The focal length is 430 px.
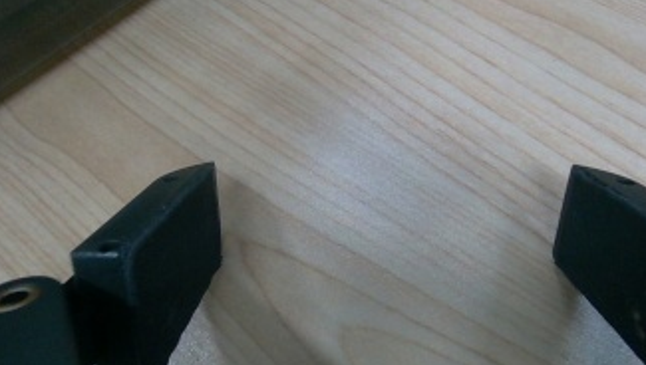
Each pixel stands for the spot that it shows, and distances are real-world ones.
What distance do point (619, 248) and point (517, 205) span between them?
3.5cm

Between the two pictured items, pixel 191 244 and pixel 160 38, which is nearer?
pixel 191 244

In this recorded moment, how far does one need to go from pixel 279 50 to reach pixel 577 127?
8.8cm

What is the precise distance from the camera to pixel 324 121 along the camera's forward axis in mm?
119

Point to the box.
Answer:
(14, 0)

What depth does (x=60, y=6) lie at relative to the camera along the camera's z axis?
14.2cm

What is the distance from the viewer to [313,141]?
0.116m

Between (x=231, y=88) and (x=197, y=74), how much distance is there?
0.012 meters

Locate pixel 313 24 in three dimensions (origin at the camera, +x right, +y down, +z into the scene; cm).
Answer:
(-0.3, -5.0, 13.5)

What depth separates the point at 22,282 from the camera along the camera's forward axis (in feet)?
0.206

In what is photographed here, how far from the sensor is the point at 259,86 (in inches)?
4.93

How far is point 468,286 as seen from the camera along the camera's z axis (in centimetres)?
9.7

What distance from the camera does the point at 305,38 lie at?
0.133 meters

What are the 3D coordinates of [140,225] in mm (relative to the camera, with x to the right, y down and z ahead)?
(-27, 6, 67)

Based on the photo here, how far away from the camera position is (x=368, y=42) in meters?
0.131

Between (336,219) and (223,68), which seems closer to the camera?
(336,219)

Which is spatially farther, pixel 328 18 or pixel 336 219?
pixel 328 18

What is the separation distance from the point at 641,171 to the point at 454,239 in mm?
54
